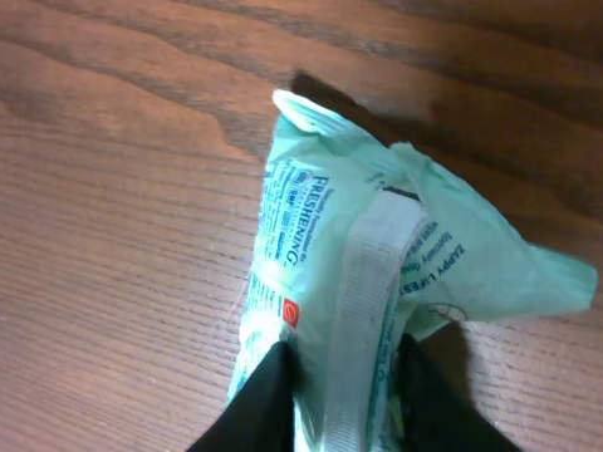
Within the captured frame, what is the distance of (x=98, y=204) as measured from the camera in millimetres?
143

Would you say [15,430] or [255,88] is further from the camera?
[15,430]

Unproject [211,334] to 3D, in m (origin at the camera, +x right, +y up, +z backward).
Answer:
(-0.030, -0.037, -0.142)

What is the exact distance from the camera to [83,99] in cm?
13.3

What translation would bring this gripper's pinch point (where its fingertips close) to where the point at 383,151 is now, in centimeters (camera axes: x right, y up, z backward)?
(1.3, 5.3, -0.6)

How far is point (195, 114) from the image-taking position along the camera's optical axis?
122 millimetres

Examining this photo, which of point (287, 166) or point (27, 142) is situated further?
point (27, 142)

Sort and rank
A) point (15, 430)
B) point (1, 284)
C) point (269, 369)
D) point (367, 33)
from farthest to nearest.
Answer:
1. point (15, 430)
2. point (1, 284)
3. point (367, 33)
4. point (269, 369)

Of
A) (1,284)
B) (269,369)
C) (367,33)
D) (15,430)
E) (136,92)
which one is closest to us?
(269,369)

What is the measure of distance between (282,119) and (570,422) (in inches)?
4.62

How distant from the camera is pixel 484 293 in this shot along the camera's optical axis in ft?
0.298

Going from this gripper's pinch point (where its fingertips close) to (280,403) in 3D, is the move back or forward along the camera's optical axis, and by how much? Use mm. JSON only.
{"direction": "back", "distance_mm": 21}

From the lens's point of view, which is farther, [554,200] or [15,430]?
[15,430]

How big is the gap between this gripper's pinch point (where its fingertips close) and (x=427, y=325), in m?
0.026

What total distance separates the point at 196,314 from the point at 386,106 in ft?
0.301

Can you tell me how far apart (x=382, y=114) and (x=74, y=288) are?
0.128 metres

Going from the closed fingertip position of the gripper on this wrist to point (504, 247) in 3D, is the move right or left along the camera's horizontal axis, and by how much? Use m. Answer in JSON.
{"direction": "right", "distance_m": 0.038}

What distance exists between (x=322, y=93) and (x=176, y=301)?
85mm

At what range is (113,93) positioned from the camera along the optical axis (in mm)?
129

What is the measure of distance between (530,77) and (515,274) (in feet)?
0.152

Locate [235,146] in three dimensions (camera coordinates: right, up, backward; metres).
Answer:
(-0.019, 0.023, -0.120)

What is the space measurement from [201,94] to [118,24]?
3.2 centimetres

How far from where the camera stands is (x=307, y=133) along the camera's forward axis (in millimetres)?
107

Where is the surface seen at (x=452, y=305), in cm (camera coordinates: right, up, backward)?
(3.6, -1.9, -9.4)

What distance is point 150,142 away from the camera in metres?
0.129

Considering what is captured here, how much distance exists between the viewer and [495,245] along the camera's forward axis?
0.087m

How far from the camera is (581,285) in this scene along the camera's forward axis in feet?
0.294
